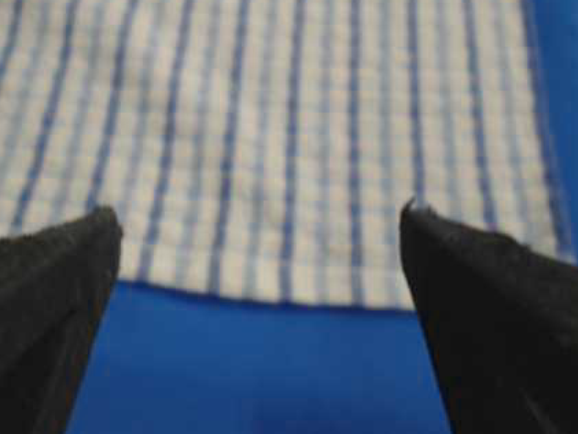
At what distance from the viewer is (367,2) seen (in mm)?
408

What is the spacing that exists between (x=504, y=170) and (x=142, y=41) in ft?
0.549

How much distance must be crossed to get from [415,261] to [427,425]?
0.534 feet

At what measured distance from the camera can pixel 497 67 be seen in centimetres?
38.8

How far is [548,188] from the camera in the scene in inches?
13.91

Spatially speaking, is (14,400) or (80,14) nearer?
(14,400)

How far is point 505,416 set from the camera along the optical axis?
0.428 feet

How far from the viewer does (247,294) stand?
32.6cm

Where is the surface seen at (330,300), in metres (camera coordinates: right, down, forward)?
(0.015, 0.031, 0.326)

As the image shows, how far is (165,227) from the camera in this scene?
0.339m

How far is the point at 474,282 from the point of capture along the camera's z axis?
0.402 feet

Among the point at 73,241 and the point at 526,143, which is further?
the point at 526,143

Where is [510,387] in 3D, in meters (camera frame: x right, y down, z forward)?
(0.033, 0.026, 0.133)

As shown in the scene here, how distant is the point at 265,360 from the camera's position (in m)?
0.313

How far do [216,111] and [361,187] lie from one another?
7.0 centimetres

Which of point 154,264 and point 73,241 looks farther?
point 154,264

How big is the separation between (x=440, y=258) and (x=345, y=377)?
0.179 meters

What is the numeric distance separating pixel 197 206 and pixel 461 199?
0.105 meters

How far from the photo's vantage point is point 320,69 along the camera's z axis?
0.384 metres

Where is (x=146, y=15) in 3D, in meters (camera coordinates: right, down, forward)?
(-0.066, -0.093, 0.398)

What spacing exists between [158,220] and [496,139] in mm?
144
